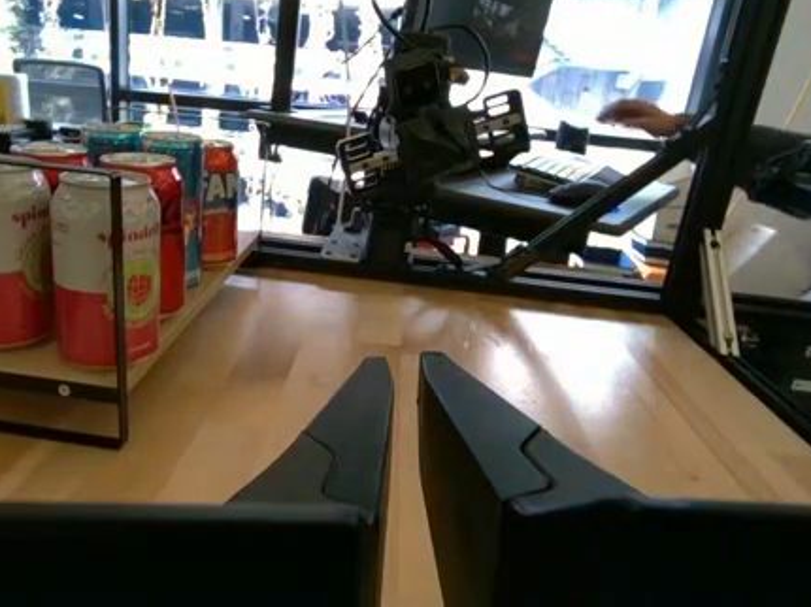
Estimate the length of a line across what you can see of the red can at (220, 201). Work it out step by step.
Actual span ≈ 12.0 cm
Edges: (219, 265), (221, 142)
Span in pixels = sqrt((221 - 219)^2 + (265 - 142)^2) = 123 px
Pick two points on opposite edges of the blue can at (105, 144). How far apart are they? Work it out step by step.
Actual span ≈ 4.0 cm
Edges: (85, 144), (140, 144)
Span in pixels = 140 - 85 = 55 px
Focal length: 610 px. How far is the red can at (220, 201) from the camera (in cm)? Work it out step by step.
Distance from the camera = focal length * actual span / span in pixels = 610 * 12.0 / 123 = 59.5 cm
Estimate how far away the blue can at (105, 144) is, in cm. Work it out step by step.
Distance from the camera = focal length * actual span / span in pixels = 610 * 4.0 / 55 = 44.4 cm
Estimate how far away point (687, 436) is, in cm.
47.6
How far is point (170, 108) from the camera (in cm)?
326.3
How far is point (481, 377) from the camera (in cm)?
53.8
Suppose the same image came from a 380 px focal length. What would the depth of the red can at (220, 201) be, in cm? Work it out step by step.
Distance from the camera = focal length * actual span / span in pixels = 380 * 12.0 / 123 = 37.1 cm
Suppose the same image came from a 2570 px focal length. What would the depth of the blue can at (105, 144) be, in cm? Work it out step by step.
Distance from the camera = focal length * actual span / span in pixels = 2570 * 4.0 / 55 = 186.9 cm
